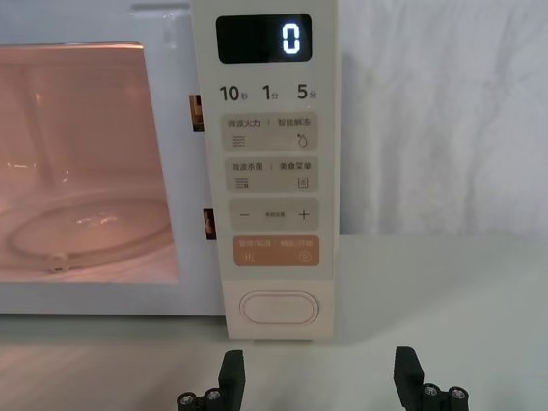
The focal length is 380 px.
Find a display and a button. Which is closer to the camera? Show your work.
Display: at (261, 38), depth ≈ 20.8 cm
Button: at (264, 308), depth ≈ 27.7 cm
Depths: 20.8 < 27.7
Closer: display
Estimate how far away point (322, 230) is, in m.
0.251
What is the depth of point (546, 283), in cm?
38.5
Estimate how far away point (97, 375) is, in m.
0.272
